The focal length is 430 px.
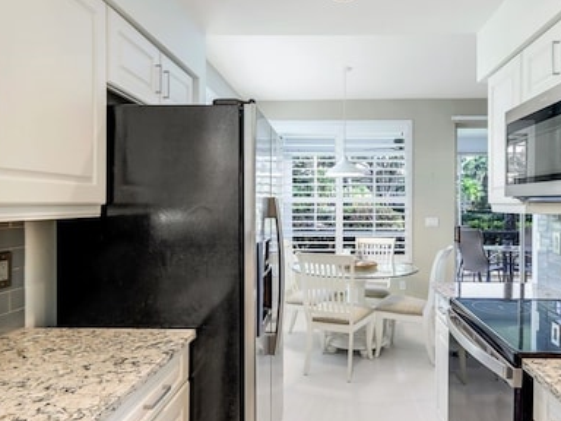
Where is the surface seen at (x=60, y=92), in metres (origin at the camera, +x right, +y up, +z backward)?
(-0.66, 0.36, -1.40)

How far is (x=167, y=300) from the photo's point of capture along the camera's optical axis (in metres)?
1.67

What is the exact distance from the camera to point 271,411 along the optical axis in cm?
205

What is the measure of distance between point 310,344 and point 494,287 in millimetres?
1589

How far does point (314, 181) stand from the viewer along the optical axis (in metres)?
5.22

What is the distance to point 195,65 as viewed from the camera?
2539 millimetres

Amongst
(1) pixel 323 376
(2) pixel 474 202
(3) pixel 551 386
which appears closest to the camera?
(3) pixel 551 386

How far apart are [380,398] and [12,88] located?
2683 mm

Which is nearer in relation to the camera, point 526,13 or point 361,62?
point 526,13

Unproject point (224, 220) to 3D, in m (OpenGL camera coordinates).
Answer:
(-0.20, -0.04, -1.64)

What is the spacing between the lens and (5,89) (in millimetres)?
1170

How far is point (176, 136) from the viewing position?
5.48 feet

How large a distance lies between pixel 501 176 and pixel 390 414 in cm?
163

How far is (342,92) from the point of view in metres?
4.78

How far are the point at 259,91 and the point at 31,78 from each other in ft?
12.3

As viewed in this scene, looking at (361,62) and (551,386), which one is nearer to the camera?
(551,386)

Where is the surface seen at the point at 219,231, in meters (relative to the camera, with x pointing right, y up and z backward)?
(-0.22, -0.08, -1.64)

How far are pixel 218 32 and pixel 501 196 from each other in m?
1.89

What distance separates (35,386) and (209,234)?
702 mm

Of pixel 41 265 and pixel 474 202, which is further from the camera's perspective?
pixel 474 202

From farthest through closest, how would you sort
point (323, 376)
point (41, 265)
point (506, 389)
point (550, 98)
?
point (323, 376)
point (41, 265)
point (550, 98)
point (506, 389)

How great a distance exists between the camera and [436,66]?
3.78 m

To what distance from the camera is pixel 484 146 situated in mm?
6362
